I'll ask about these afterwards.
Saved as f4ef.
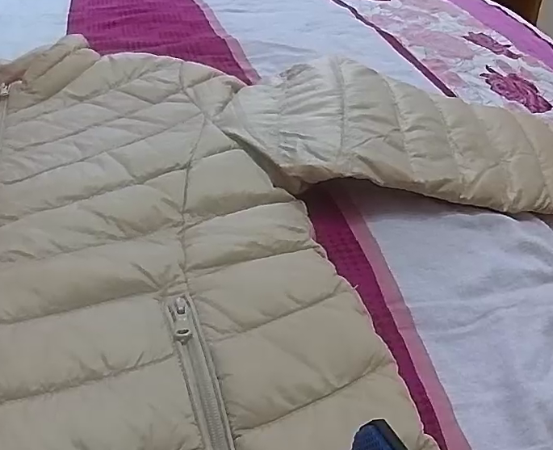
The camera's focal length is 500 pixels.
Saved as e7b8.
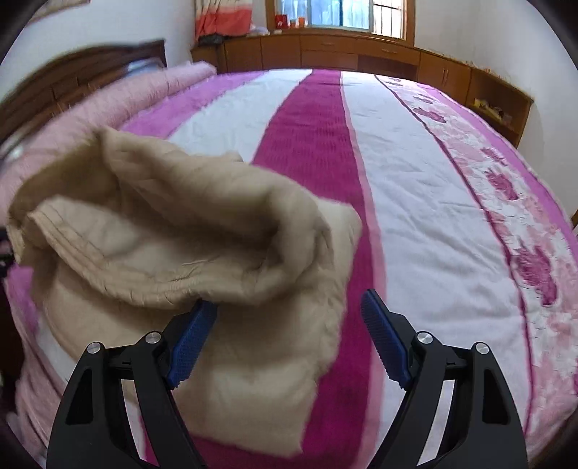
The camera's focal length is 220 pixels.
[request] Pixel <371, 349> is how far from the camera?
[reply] Close to 160 mm.
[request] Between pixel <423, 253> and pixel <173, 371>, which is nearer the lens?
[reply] The nearer one is pixel <173, 371>.
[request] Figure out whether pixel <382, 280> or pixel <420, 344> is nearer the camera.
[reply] It's pixel <420, 344>.
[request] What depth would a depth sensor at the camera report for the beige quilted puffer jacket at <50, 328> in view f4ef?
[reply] About 221 mm from the camera.
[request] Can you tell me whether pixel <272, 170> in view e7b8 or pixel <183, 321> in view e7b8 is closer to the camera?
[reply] Pixel <183, 321> in view e7b8, I think.
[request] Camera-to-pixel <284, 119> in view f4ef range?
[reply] The camera is 360 mm from pixel <284, 119> in view f4ef.
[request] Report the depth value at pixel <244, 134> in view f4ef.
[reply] Roughly 350 mm.
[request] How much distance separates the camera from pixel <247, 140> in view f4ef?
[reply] Estimated at 343 mm.
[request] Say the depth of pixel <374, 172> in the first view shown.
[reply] Approximately 331 mm.
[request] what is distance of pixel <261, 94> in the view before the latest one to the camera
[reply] Around 391 mm.
